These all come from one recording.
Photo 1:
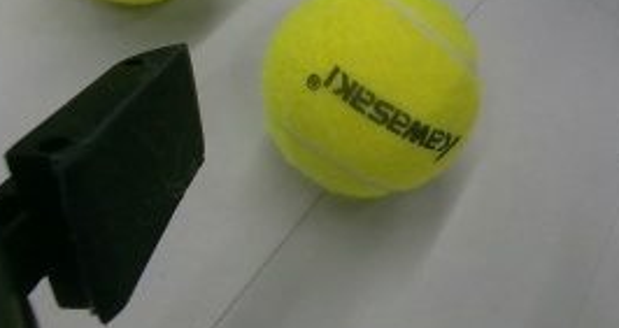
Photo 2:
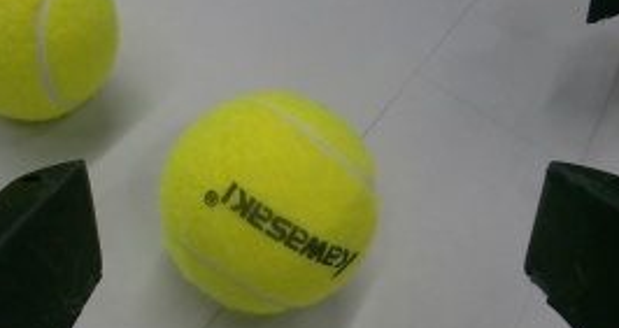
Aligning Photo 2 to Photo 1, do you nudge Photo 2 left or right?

right

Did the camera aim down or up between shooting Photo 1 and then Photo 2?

up

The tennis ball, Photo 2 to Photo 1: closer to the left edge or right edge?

right edge

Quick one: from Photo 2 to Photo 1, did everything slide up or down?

up

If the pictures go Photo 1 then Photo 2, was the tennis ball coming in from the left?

no

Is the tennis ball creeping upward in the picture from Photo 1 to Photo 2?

no

